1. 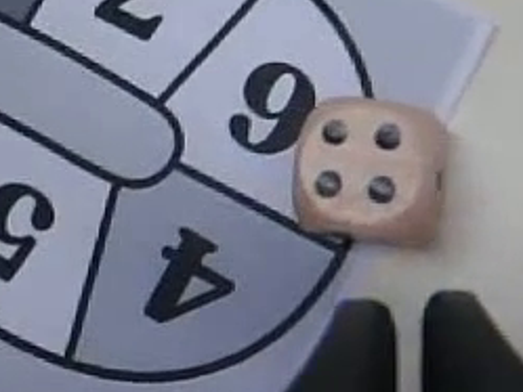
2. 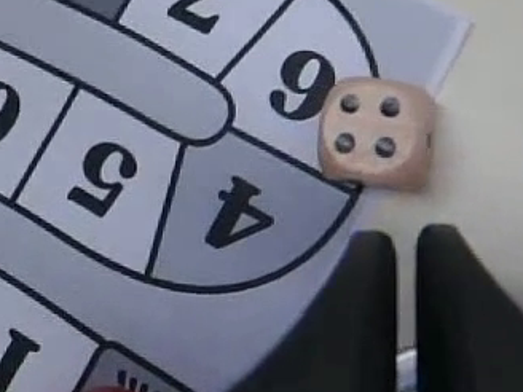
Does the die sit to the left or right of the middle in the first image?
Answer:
right
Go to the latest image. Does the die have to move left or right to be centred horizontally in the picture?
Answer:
left
